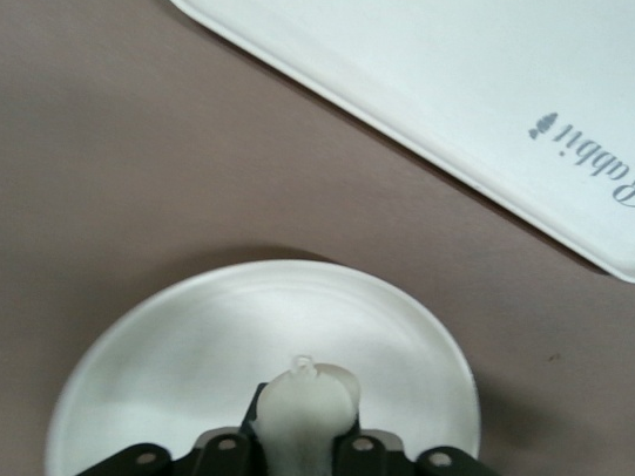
Q: Would the bun @ [305, 427] be more than 7 cm from the camera in this shot?
A: Yes.
Q: how far the plate @ [166, 358] from the bun @ [305, 427]
[centimetres]
A: 10.9 cm.
Q: Depth difference? the spot at [620, 366] vs. the spot at [529, 124]. [centimetres]
A: 4.0 cm.
